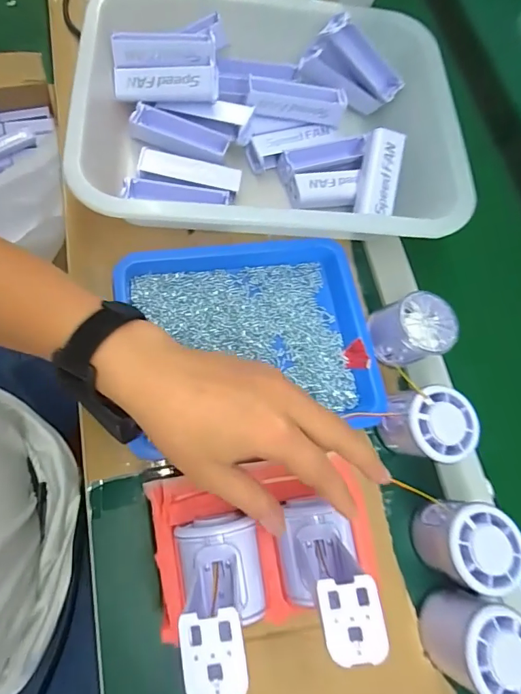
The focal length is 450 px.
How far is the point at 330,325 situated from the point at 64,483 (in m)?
0.340

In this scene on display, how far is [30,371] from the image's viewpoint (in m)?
0.513

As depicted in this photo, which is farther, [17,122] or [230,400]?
[17,122]

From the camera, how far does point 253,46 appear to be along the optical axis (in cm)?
43.0

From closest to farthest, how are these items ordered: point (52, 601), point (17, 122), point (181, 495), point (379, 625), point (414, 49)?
point (379, 625) → point (181, 495) → point (414, 49) → point (52, 601) → point (17, 122)

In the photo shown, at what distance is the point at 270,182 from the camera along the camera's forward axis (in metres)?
0.459

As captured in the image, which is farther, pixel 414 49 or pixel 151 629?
pixel 414 49

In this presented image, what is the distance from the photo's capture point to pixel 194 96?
0.407 meters

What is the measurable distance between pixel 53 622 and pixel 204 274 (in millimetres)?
400

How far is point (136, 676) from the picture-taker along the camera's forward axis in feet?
1.139

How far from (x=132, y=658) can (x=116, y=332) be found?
239 millimetres

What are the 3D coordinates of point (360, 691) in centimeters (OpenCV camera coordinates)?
(6.4, 23.5, 37.3)

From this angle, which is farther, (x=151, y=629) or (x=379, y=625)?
(x=151, y=629)

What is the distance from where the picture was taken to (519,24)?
79.0 cm

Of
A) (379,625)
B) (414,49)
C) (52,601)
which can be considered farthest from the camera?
(52,601)

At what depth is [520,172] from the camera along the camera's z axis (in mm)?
730

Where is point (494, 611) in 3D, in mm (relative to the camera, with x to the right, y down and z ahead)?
(153, 171, 361)

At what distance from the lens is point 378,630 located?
22.9cm

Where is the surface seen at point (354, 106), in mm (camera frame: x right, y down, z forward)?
(102, -275, 477)

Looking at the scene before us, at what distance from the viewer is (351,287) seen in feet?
1.467

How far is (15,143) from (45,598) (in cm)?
76.2

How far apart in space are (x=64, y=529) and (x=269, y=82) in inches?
20.70

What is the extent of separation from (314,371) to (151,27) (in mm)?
374
